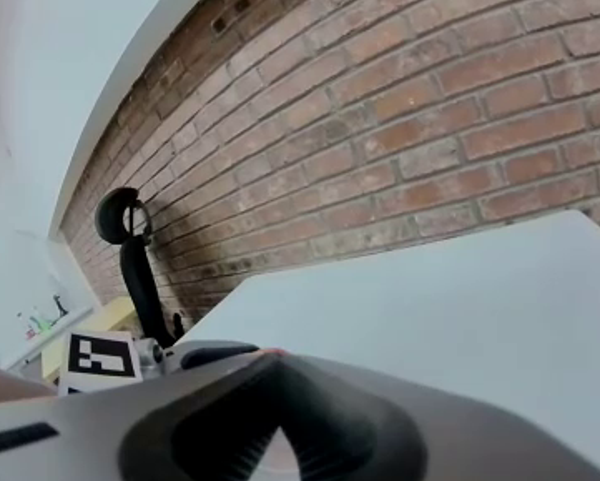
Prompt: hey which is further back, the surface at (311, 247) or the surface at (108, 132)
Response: The surface at (108, 132).

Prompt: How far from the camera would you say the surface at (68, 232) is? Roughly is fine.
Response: 149 cm.

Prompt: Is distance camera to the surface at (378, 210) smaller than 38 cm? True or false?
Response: False.

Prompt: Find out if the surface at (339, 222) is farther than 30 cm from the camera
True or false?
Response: True.

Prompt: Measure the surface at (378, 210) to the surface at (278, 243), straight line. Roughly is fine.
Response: 27 cm.

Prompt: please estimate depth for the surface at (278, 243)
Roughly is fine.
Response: 64 cm.

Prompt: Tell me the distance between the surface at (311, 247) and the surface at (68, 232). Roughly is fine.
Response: 199 cm.

